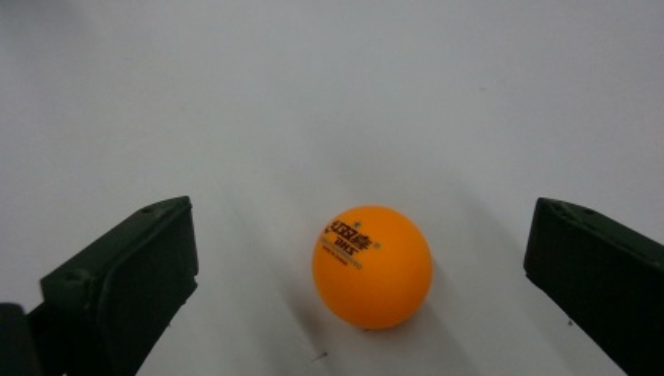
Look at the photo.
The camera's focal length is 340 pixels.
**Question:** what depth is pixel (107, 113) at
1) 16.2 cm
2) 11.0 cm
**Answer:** 1

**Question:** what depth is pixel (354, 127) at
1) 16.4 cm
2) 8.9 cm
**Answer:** 1

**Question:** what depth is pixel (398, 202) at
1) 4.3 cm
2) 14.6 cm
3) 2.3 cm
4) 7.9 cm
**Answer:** 2

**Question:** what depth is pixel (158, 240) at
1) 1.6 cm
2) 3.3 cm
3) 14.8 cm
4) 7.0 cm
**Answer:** 4

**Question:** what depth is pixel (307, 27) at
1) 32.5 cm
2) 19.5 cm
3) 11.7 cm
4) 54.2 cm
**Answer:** 2

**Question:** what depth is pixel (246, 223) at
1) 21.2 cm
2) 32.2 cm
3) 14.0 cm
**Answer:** 3

